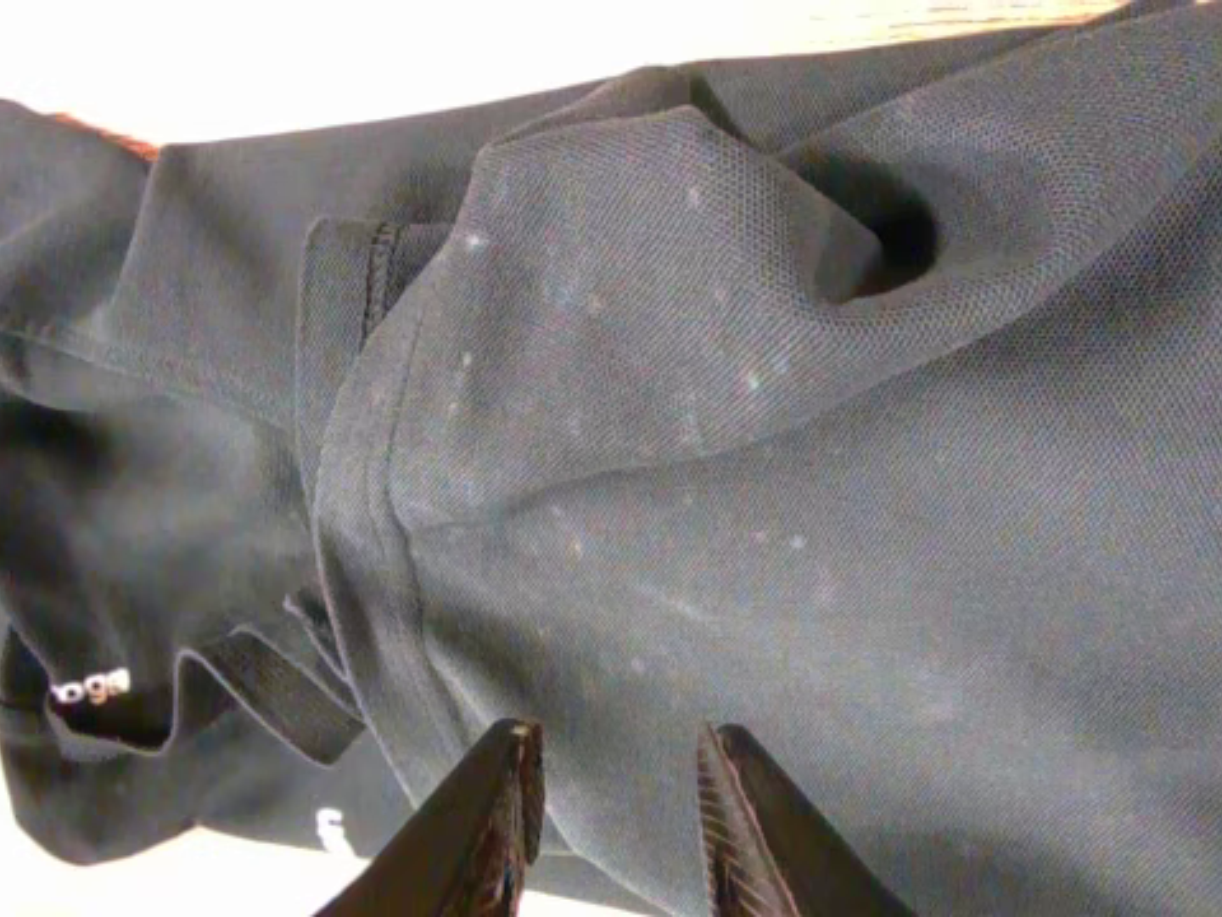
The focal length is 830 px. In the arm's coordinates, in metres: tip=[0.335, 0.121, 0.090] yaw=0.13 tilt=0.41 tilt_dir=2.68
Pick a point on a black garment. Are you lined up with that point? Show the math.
Black garment: pixel (810, 447)
Spot straight below the gripper: (749, 558)
Gap right in the image ≈ 0.010 m
Gap up in the image ≈ 0.024 m
Image right, in the arm's axes = (cos(yaw), sin(yaw)) = (cos(0.13), sin(0.13)) = (0.992, 0.130)
Image up, in the arm's axes = (-sin(yaw), cos(yaw)) = (-0.130, 0.992)
Move = gap right × image right + gap up × image up = 0.010 × (0.992, 0.130) + 0.024 × (-0.130, 0.992) = (0.007, 0.025) m
Goal = tip + move = (0.335, 0.121) + (0.007, 0.025) = (0.342, 0.146) m
Length of the move = √(0.007² + 0.025²) = 0.026 m
Lined up (within 0.02 m)? 0.026 ≥ 0.02, so no
